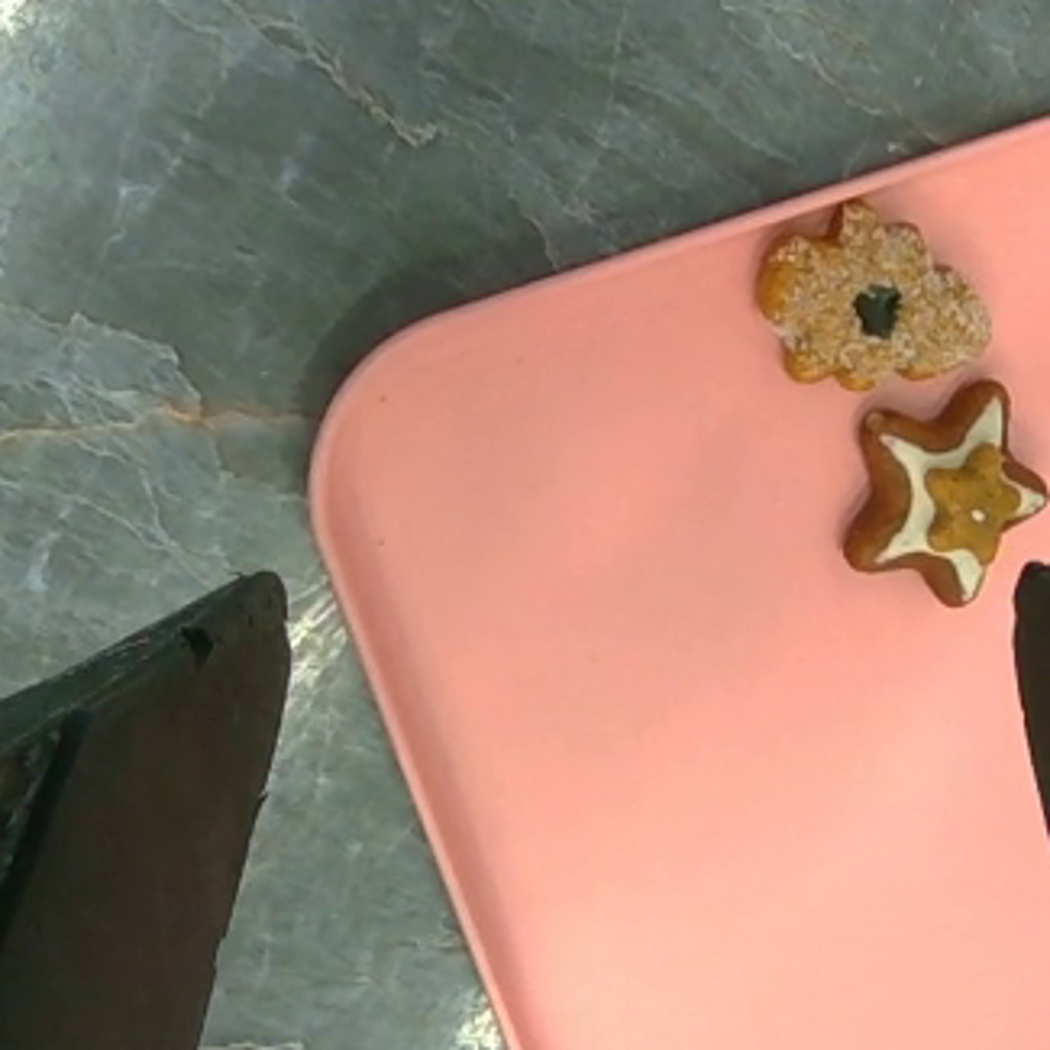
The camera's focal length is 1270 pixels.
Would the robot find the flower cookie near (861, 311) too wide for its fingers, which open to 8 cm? nope
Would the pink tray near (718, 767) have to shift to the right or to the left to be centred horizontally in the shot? left
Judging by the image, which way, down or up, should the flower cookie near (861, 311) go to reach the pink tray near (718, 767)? down
